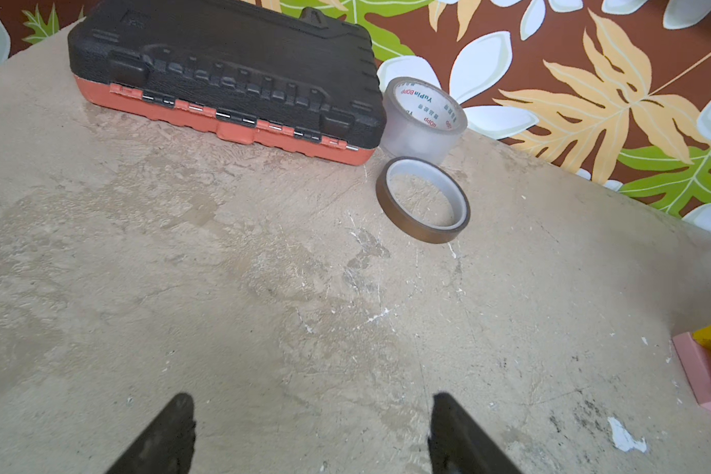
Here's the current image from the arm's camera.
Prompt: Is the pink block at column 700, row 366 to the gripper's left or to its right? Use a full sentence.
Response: To grasp the pink block at column 700, row 366, the jaws have to slide right.

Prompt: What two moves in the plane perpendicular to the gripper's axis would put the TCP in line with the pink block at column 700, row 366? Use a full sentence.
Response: The sideways and vertical offset from the gripper's axis to the pink block at column 700, row 366 is 33.8 cm to the right and 15.3 cm down.

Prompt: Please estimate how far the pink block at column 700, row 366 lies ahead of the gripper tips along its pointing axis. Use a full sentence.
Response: The gripper's remaining advance to be level with the pink block at column 700, row 366 is 14.7 cm.

